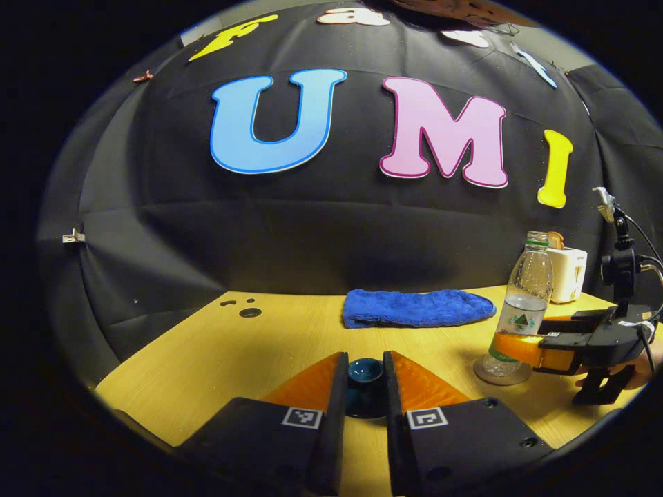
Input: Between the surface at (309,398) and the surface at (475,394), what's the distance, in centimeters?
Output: 24.9 centimeters
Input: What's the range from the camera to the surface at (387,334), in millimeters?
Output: 383 millimeters
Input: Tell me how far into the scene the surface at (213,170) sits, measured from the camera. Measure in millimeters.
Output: 437 millimeters
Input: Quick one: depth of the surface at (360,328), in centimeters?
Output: 41.6 centimeters
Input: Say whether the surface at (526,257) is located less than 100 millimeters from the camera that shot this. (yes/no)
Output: no
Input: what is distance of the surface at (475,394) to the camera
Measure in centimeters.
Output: 17.2 centimeters
